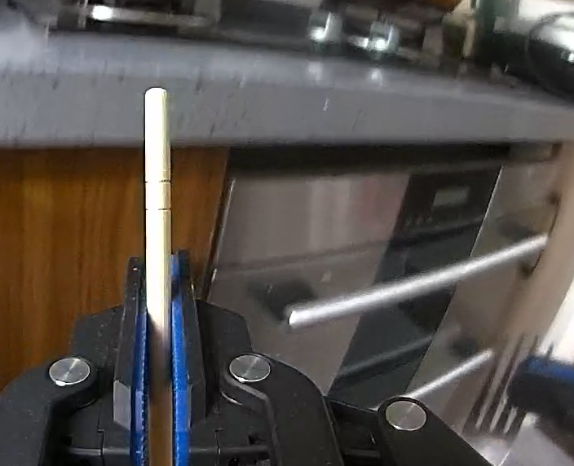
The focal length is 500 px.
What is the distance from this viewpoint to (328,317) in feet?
1.422

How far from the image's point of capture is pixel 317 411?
76 millimetres

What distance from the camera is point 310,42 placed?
1.686ft

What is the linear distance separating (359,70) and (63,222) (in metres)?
0.265

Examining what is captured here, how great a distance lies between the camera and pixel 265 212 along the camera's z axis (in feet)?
1.289

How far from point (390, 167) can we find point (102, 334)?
1.331 ft

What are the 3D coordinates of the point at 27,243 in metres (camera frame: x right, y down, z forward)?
(-0.163, 0.011, 0.289)

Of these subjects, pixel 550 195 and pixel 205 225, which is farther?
pixel 550 195

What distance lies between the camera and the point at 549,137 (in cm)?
59.4

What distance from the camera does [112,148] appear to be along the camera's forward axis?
0.291 meters

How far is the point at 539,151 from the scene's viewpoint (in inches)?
27.12

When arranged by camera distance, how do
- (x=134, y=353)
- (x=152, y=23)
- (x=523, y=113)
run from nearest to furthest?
(x=134, y=353), (x=152, y=23), (x=523, y=113)

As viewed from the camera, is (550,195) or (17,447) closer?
(17,447)

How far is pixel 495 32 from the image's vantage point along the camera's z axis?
3.200ft

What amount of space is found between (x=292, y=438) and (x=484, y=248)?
653 mm

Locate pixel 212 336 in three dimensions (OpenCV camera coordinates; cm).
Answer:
(-1.4, 2.0, 9.5)

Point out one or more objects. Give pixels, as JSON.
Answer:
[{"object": "pale wooden chopstick", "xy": [158, 198]}, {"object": "fork", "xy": [501, 385]}]

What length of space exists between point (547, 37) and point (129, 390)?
923 mm
